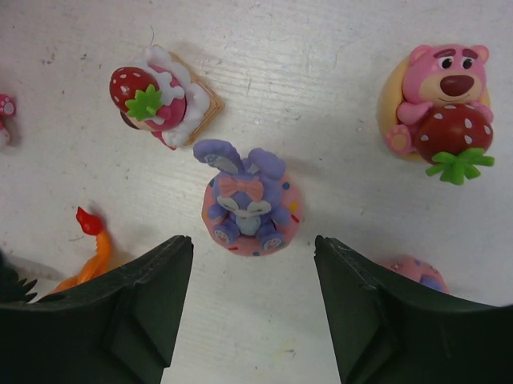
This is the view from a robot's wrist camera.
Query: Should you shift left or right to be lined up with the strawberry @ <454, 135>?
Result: Right!
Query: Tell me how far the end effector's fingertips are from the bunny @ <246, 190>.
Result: I'd put it at 19 millimetres.
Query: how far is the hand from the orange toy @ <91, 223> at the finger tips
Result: It's 130 millimetres.
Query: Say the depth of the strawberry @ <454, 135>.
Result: About 134 millimetres.
